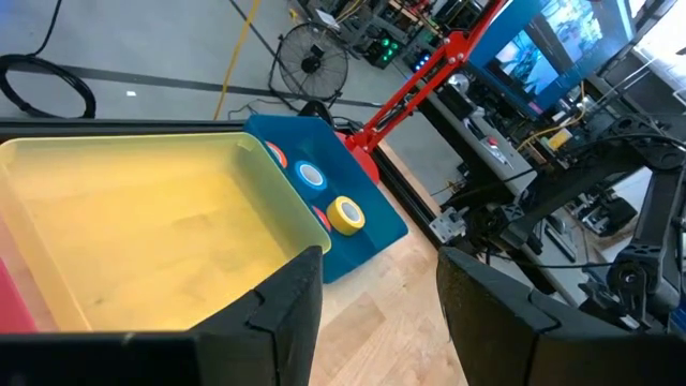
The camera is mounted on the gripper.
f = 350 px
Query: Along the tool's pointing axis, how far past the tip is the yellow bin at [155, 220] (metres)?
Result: 0.231
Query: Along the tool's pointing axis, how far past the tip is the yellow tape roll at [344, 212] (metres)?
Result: 0.408
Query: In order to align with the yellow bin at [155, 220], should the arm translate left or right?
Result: left
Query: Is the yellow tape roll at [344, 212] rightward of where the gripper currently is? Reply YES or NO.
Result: NO
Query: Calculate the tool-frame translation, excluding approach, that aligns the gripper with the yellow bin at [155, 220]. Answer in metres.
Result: left: 0.208; down: 0.090
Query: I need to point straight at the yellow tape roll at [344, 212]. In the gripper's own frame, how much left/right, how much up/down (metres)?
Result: left: 0.014; down: 0.155
